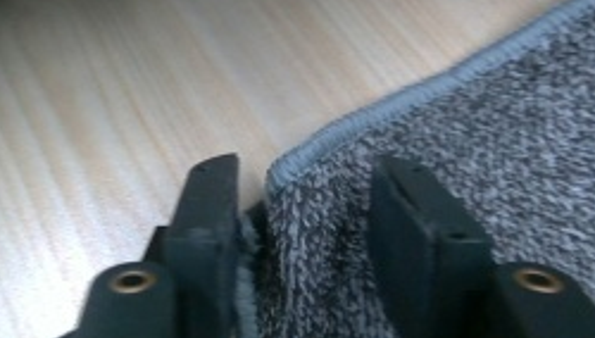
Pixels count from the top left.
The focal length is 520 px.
As seen in the photo, which lies farther from the camera: pixel x=127, y=274 or pixel x=148, y=120?

The more distant is pixel x=148, y=120.

Is pixel x=439, y=160 farther from the camera than pixel x=462, y=289?

yes

Need depth of the towel near x=591, y=117 from the camera. I need it in inches.

Around 4.4 inches.

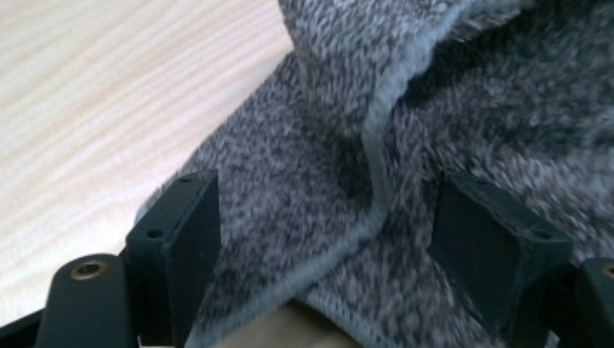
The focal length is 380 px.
As seen in the photo, which lies farther from the camera: the cloth near x=414, y=100 or pixel x=385, y=249?

The more distant is the cloth near x=414, y=100.

Is pixel x=265, y=195 farther from the camera than pixel x=254, y=261?

yes

Need depth of pixel x=6, y=160 from the camera. I need it in inches.

Around 6.2 inches.

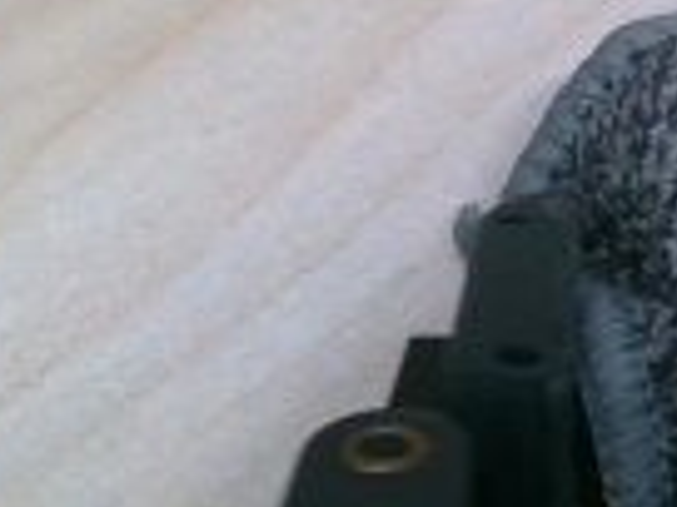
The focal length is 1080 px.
Need depth of pixel x=77, y=424 from the camera. I need it in inches.

Around 4.8 inches.

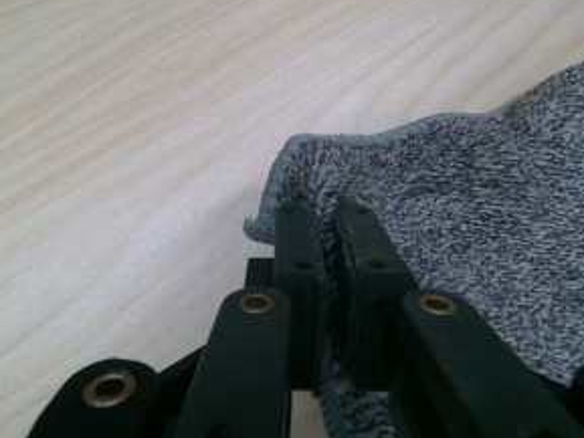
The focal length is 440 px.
Need depth of the towel hem near x=300, y=158 from the camera. I need it in inches.

Around 4.9 inches.

